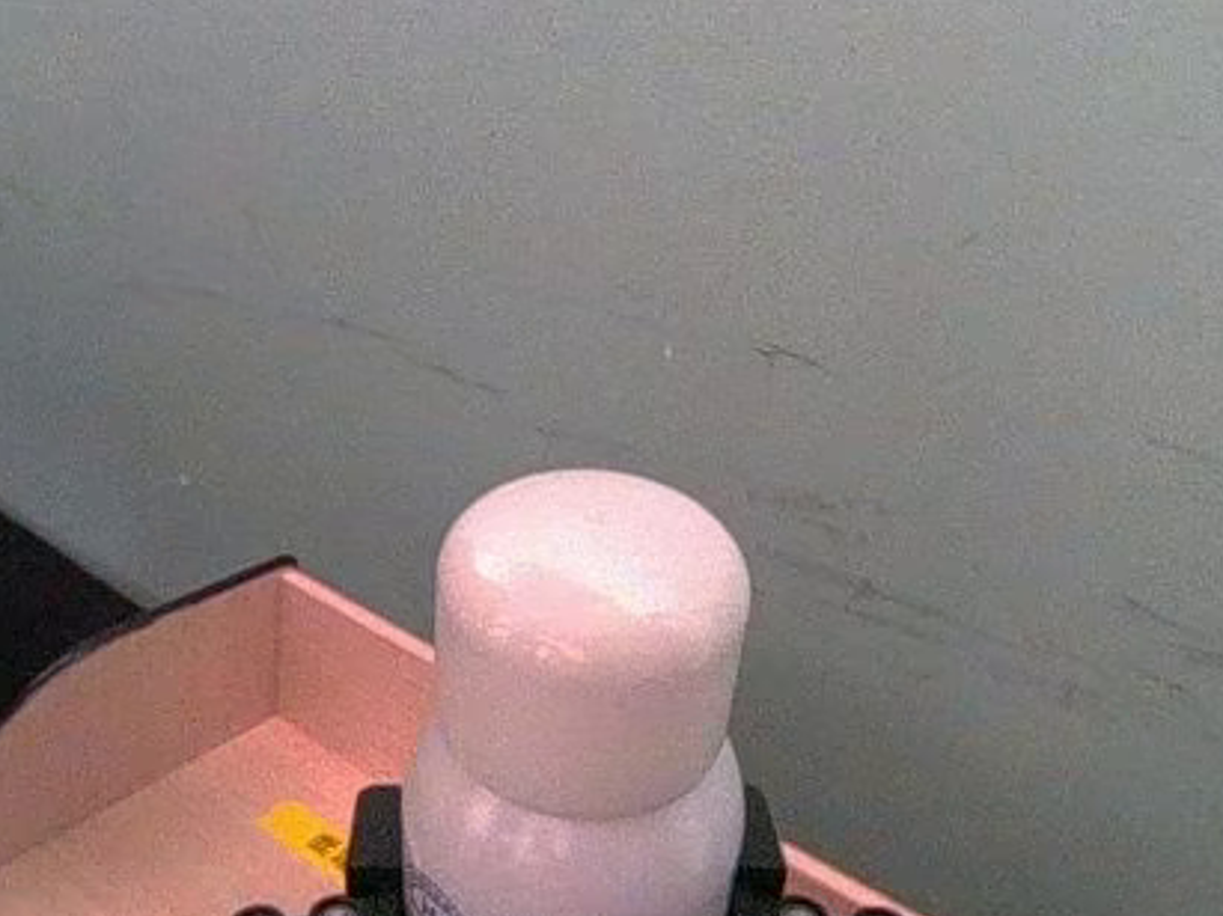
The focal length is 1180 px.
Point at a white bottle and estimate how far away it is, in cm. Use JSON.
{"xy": [575, 786], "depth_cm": 12.2}
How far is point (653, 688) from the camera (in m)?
0.116
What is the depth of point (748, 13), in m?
0.306
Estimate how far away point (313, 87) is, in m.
0.415
